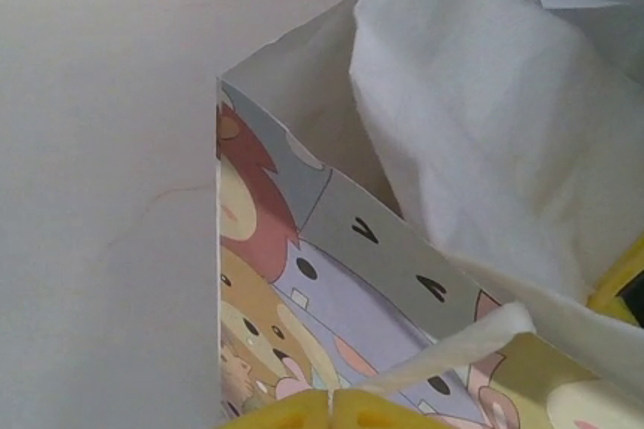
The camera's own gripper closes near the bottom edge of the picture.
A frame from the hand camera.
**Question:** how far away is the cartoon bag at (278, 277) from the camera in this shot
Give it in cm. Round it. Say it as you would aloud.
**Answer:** fifteen centimetres

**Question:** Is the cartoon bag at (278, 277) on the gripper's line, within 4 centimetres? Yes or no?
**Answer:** yes

